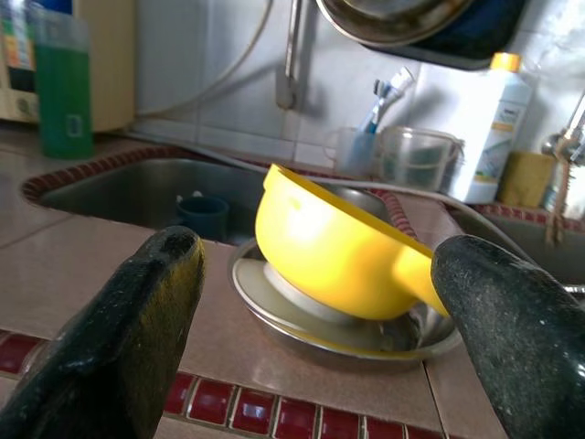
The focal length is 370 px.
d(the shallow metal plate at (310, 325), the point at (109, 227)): 22 centimeters.
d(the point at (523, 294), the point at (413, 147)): 53 centimeters.
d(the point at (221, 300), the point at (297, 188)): 11 centimeters.
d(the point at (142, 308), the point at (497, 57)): 65 centimeters.
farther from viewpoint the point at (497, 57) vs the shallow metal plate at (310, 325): The point at (497, 57).
